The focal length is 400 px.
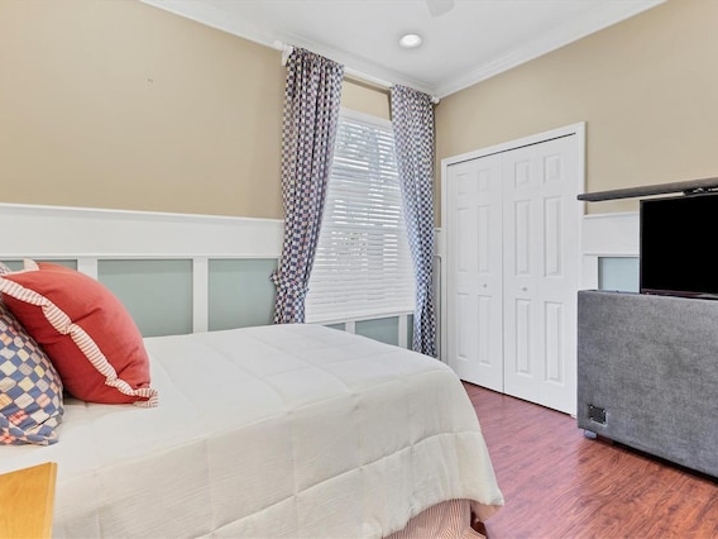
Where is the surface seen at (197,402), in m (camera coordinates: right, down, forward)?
(-0.47, 0.39, 1.18)

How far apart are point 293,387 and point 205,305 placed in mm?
1515

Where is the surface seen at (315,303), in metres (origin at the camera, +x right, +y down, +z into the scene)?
(-0.33, 0.26, 3.09)

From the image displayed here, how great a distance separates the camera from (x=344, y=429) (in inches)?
49.1

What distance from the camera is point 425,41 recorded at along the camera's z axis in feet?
9.69

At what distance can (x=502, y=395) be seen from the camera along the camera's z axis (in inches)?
129

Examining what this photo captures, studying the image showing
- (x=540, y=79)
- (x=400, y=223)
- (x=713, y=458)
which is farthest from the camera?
(x=400, y=223)

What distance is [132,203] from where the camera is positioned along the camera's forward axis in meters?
2.38

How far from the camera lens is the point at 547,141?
2941 millimetres

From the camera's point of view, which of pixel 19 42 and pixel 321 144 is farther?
pixel 321 144

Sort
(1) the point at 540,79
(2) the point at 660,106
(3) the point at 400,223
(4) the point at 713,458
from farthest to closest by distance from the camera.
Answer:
(3) the point at 400,223, (1) the point at 540,79, (2) the point at 660,106, (4) the point at 713,458

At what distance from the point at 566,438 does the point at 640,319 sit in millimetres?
860

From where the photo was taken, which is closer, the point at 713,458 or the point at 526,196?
the point at 713,458

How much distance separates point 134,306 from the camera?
2.38 m

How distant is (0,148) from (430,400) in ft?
7.83

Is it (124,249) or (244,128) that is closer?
(124,249)

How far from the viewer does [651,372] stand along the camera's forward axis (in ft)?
6.99

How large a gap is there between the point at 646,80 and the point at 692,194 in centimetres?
88

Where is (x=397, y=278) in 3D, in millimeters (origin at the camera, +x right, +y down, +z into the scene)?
(347, 86, 3596)

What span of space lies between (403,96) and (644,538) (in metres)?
3.27

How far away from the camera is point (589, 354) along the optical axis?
2415 mm

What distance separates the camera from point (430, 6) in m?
2.17

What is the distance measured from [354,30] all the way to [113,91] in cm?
160
